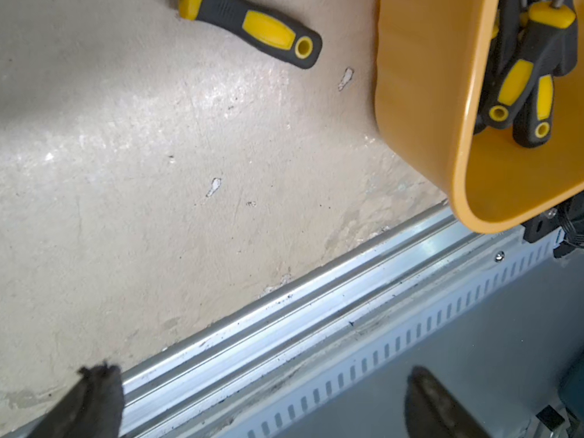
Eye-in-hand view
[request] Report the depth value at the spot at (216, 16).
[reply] It's about 12.8 cm away.
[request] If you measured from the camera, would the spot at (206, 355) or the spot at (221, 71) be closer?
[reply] The nearer one is the spot at (221, 71).
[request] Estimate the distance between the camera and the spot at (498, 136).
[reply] 22.9 cm from the camera.
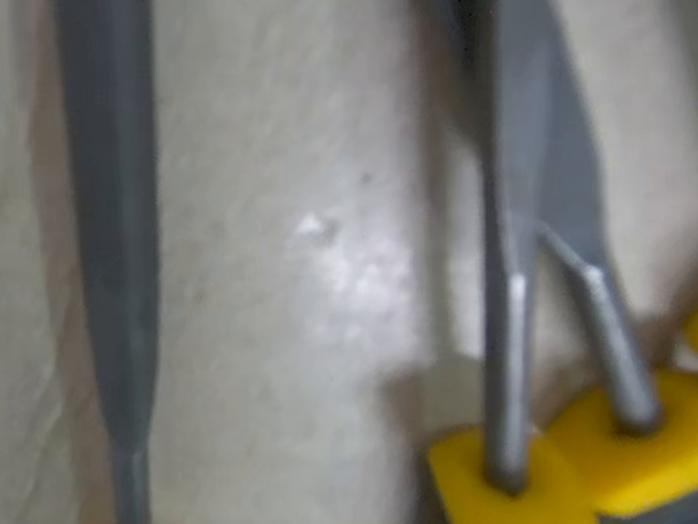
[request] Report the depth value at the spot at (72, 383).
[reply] It's about 5.6 cm away.
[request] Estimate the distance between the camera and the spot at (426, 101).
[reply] 5.6 cm from the camera.
